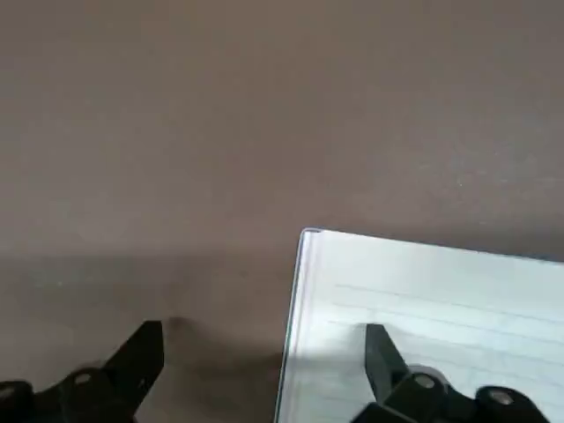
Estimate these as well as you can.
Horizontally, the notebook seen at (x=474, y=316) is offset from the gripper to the right.
